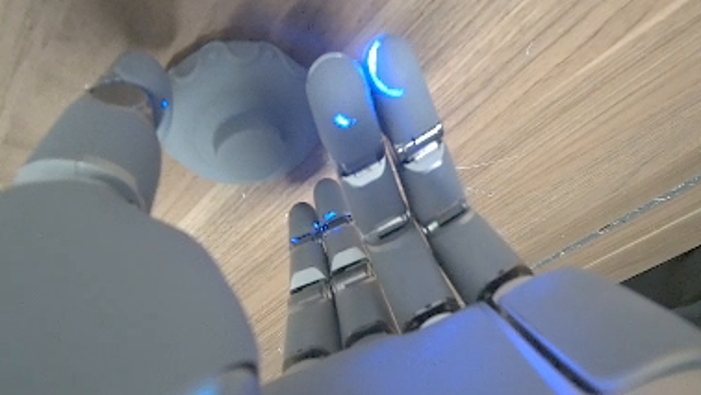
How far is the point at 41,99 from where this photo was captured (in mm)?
146

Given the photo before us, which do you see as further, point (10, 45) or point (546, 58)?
point (546, 58)

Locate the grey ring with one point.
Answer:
[234, 108]

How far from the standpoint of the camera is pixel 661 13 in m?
0.193

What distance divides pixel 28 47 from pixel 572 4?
0.196m

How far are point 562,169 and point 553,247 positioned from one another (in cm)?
14.0

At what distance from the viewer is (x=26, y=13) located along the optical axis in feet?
0.413

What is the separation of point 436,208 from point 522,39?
0.352 feet

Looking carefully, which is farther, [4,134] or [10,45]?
[4,134]

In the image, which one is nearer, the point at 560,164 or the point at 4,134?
the point at 4,134

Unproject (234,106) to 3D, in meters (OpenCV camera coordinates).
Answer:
(-0.039, -0.027, 0.143)

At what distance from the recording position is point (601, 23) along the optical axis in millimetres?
188

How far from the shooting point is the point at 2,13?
0.407 feet

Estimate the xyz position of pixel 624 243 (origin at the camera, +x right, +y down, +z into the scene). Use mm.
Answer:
(302, 48, 450)

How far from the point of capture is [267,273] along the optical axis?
28.5 cm

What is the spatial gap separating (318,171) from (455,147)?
77 mm

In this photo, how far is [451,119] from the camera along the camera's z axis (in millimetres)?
211

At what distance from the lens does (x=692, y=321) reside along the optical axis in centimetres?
52.4
